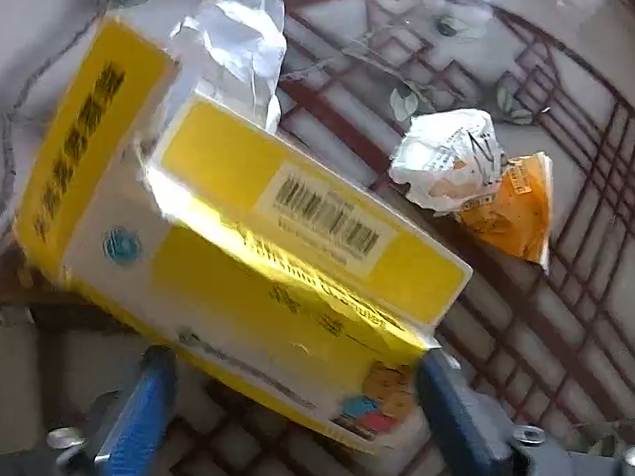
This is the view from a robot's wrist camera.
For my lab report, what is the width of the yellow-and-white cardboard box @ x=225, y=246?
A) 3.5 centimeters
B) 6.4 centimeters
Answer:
B
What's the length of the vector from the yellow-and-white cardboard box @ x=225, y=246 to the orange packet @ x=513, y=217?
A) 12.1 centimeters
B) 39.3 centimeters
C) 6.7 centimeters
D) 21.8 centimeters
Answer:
A
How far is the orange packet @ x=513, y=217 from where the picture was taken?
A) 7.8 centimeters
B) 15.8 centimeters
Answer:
B
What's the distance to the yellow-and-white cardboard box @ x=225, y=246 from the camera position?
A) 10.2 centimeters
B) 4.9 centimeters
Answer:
A
